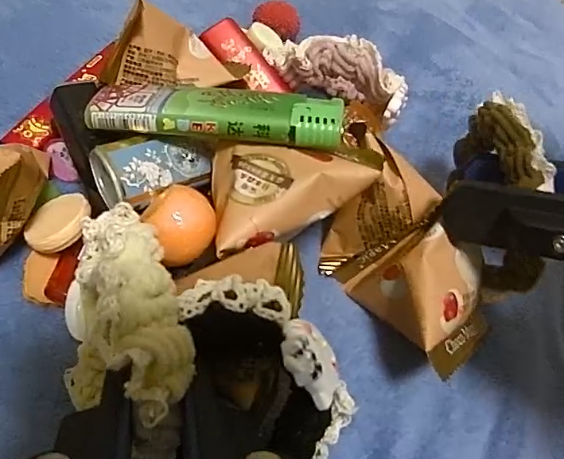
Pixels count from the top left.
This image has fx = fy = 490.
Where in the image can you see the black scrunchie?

[266, 364]

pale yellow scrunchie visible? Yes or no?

Yes.

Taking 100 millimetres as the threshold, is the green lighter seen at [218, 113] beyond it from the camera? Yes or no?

Yes.

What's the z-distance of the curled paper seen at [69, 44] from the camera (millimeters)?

I don't see any curled paper in this image.

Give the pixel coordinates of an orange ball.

[182, 214]

